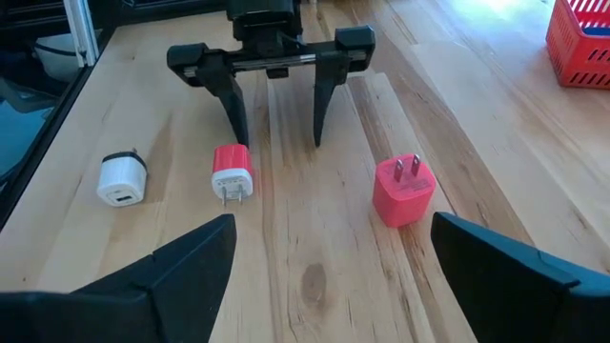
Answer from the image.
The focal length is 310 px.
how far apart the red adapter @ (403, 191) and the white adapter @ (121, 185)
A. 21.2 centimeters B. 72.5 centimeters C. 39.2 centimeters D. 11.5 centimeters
A
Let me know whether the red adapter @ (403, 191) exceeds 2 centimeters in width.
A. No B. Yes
B
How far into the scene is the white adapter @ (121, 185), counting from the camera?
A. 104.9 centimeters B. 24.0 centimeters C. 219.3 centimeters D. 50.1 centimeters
B
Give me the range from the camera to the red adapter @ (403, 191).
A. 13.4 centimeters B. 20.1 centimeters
B
